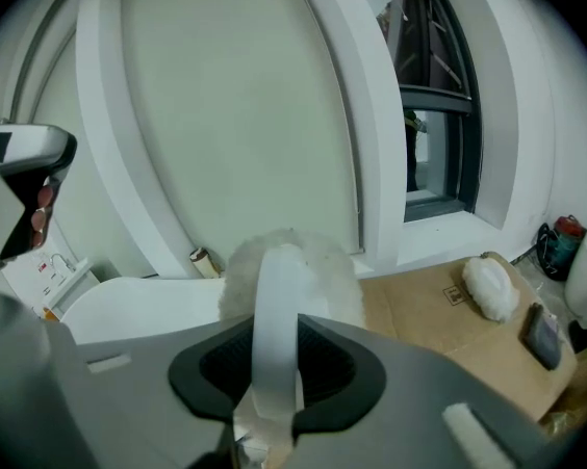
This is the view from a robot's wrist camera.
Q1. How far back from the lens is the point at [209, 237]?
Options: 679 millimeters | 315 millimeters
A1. 679 millimeters

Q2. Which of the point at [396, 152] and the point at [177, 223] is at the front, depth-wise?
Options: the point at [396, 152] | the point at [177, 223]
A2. the point at [396, 152]

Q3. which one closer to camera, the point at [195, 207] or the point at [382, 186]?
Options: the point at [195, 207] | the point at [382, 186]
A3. the point at [382, 186]

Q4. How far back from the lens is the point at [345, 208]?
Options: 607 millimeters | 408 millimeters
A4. 607 millimeters

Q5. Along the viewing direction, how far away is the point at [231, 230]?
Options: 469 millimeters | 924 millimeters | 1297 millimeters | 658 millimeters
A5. 658 millimeters

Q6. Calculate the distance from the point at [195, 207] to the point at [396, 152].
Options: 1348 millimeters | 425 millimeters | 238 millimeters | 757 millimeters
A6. 757 millimeters

